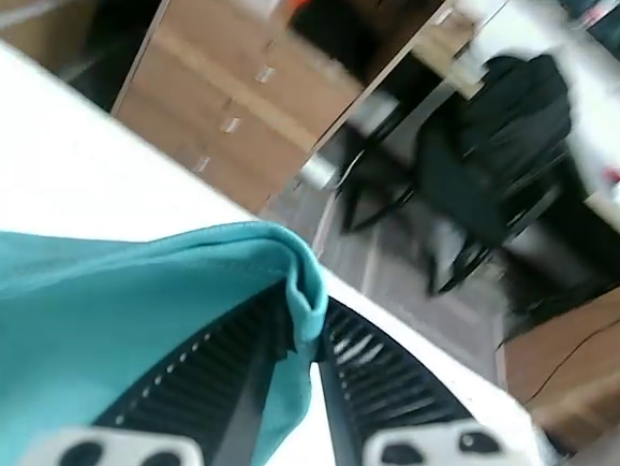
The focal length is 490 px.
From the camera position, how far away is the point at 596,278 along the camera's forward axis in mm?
2105

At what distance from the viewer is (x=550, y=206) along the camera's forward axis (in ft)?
6.401

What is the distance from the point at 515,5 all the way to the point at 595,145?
0.705 metres

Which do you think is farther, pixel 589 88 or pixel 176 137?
pixel 589 88

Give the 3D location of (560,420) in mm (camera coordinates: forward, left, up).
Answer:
(1632, -829, -619)

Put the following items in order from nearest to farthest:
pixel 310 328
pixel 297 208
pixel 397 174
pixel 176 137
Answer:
pixel 310 328 → pixel 176 137 → pixel 297 208 → pixel 397 174

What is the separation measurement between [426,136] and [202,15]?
101.7 centimetres

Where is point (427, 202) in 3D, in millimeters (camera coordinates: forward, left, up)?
(1691, -409, 107)

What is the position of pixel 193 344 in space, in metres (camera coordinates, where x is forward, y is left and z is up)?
(0.107, 0.025, -0.024)

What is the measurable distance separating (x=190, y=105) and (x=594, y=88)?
168.0cm

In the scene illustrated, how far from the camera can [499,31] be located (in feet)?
6.430

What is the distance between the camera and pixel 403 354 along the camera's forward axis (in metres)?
0.103

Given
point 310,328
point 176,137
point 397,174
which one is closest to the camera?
point 310,328

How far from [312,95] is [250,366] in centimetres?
116.6

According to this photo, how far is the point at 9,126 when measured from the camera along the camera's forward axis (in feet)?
1.434

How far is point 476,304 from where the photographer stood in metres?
2.098

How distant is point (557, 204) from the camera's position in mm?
1890

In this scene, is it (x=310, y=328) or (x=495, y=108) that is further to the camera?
(x=495, y=108)

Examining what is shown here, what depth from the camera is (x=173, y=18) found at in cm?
114.5

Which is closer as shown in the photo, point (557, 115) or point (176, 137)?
point (176, 137)

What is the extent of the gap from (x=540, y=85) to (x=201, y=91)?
125.5 cm

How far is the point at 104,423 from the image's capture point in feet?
0.273

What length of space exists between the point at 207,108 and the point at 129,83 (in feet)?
0.711
